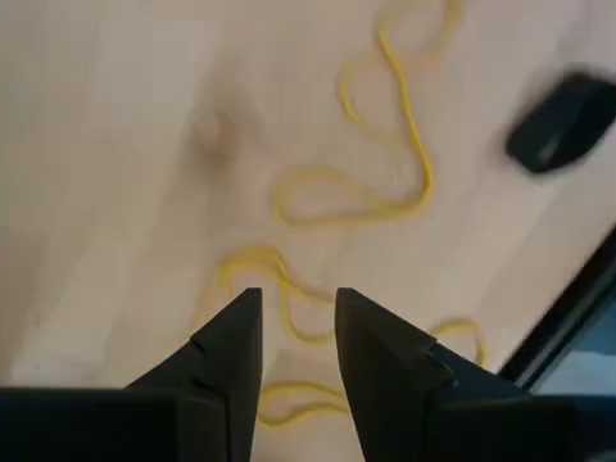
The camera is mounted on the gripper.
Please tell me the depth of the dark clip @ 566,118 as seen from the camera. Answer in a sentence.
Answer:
From the lens, the dark clip @ 566,118 is about 18.6 centimeters away.
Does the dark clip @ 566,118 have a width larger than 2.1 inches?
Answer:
no
